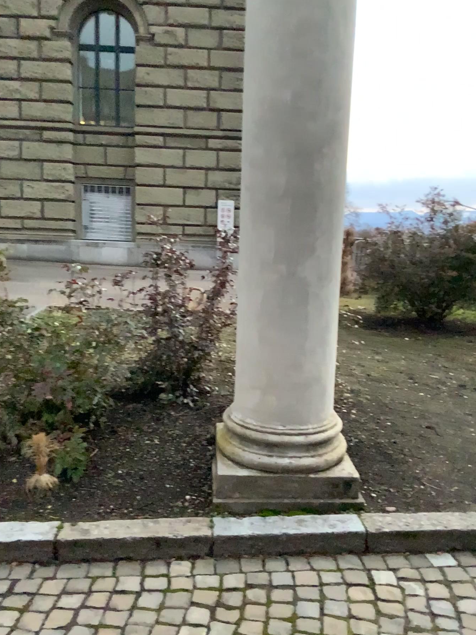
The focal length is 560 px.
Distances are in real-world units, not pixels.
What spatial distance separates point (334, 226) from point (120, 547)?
1.80m

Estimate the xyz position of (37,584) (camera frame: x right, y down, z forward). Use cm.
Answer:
(-82, 109, 230)

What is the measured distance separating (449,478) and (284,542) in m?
1.08

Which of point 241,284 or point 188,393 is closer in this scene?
point 241,284

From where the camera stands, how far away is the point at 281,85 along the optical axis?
254 centimetres

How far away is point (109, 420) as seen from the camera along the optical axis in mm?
3617

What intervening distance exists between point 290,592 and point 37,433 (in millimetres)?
1662

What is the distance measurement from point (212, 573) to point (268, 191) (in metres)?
1.72

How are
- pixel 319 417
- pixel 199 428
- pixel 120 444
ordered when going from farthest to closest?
1. pixel 199 428
2. pixel 120 444
3. pixel 319 417

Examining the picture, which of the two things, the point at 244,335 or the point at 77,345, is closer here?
the point at 244,335

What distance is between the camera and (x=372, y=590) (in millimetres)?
2317

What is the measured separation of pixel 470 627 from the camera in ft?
7.00

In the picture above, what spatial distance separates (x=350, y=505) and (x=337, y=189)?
1562 millimetres

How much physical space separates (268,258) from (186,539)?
1356 mm

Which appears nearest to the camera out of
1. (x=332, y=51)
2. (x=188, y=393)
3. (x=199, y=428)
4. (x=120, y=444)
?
(x=332, y=51)

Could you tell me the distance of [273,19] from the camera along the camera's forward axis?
251 cm

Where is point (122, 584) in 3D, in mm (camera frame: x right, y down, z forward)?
(-475, 1101, 2323)

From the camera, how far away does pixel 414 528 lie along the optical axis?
2661 millimetres

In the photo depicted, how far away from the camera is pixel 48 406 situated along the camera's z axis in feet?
11.2

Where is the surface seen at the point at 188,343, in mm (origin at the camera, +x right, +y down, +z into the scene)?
(-348, 182, 3991)

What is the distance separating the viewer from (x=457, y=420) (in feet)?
12.6

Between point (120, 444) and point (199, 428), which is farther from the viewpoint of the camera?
point (199, 428)

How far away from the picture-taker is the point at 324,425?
291 cm
